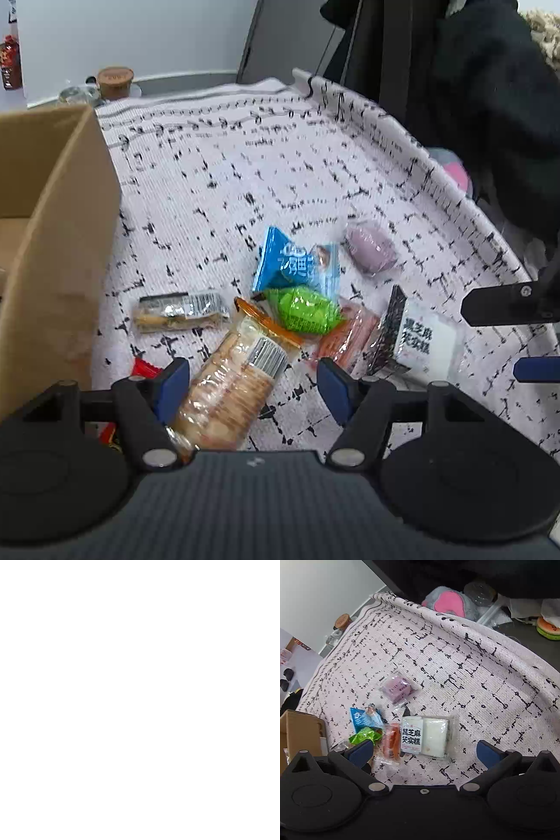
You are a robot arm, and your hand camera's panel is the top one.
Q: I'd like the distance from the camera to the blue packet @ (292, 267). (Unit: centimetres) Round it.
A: 20 cm
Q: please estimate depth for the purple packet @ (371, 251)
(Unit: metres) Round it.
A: 0.23 m
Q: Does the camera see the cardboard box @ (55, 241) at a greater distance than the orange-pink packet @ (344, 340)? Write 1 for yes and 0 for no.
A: 0
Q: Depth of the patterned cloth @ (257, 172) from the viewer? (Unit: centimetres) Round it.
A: 27 cm
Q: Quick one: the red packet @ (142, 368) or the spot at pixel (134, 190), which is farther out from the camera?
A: The spot at pixel (134, 190)
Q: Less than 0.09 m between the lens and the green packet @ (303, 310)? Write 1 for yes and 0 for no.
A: 0
